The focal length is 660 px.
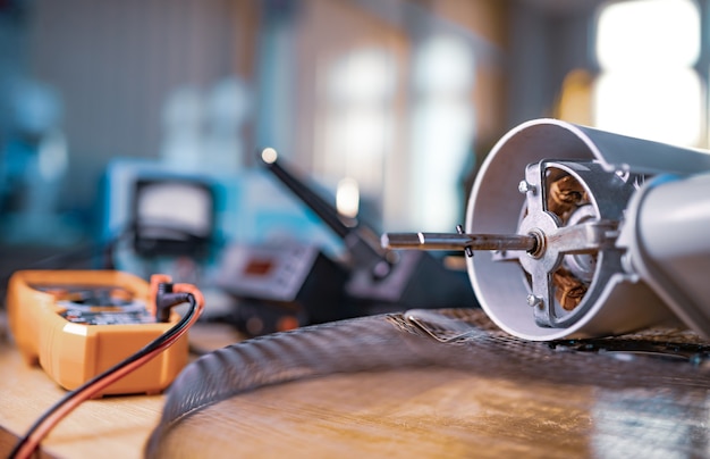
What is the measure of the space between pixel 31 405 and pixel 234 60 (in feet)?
7.41

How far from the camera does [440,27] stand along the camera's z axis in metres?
3.44

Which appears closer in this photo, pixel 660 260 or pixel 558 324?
pixel 660 260

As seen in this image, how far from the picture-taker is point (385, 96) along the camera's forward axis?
10.3 ft

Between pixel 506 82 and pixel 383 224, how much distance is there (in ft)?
3.91

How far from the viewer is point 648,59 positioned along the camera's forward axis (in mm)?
3121

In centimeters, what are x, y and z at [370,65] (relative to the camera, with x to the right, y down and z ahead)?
(7, -78, 310)

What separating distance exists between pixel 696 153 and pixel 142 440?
33 cm

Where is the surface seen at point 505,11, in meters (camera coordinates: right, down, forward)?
(0.84, -1.21, 3.66)

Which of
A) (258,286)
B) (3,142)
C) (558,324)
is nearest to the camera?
(558,324)

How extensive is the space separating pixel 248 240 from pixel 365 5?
8.00 feet

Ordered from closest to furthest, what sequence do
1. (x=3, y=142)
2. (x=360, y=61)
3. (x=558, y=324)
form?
(x=558, y=324)
(x=3, y=142)
(x=360, y=61)

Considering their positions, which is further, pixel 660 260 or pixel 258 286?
pixel 258 286

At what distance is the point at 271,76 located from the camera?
8.28 ft

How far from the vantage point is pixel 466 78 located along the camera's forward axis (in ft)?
11.4

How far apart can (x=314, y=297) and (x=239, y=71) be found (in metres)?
2.08

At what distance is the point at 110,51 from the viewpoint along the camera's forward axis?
2.05 metres

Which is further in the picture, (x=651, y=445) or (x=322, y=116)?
(x=322, y=116)

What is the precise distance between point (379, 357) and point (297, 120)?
91.3 inches

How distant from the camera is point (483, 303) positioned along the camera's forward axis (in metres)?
0.37

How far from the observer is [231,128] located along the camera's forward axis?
2467 millimetres

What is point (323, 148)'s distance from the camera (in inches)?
112

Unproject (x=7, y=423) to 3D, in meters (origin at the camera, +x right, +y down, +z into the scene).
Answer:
(-0.18, 0.10, 0.33)
